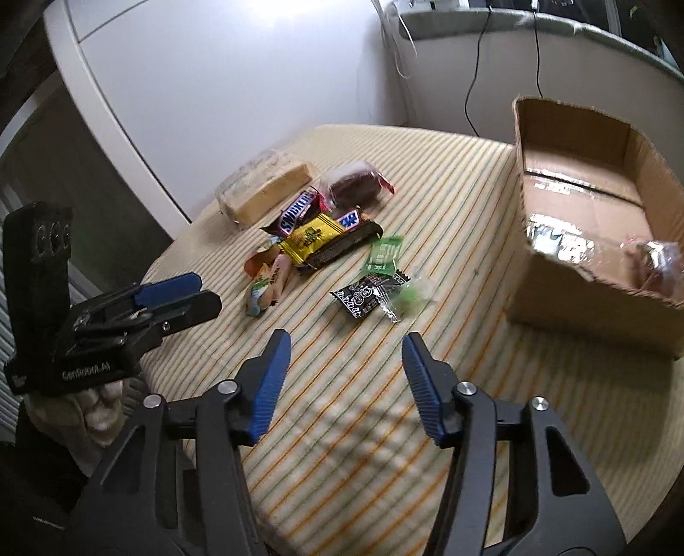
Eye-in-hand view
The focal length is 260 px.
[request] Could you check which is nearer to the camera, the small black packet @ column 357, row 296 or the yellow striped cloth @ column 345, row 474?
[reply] the yellow striped cloth
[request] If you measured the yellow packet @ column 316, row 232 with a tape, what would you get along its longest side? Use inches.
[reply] 1.8 inches
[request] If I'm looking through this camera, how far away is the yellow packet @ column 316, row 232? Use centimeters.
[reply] 20.0 centimeters
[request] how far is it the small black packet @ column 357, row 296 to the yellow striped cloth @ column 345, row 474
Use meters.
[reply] 0.111 meters
